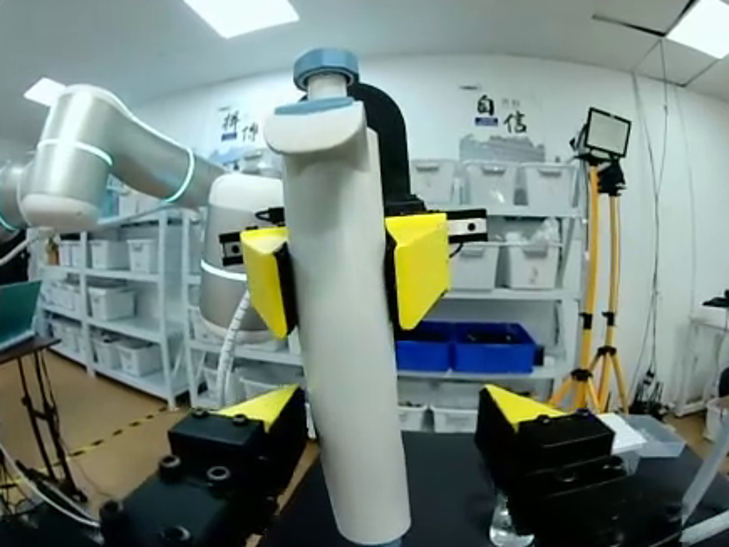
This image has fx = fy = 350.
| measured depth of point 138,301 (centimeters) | 284 |
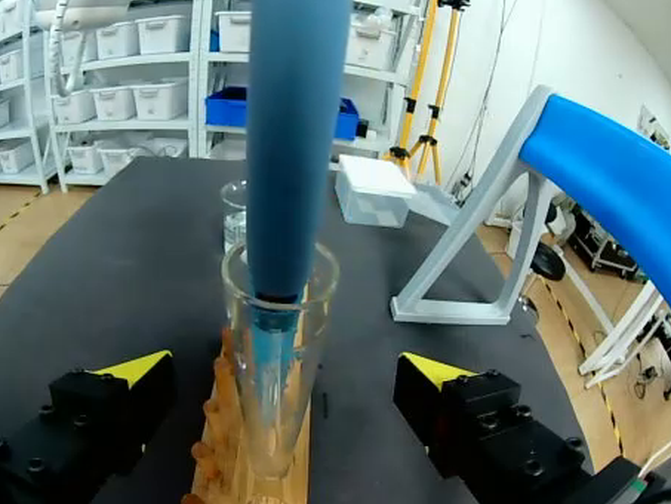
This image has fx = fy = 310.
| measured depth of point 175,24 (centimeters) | 121 |
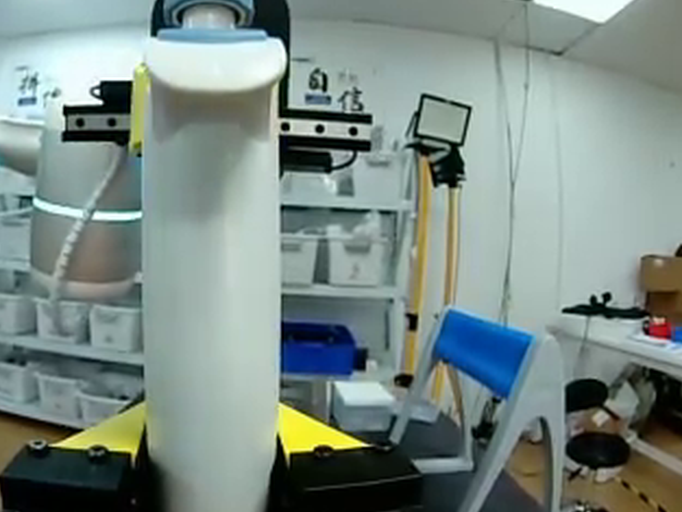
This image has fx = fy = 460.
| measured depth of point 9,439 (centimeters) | 181 |
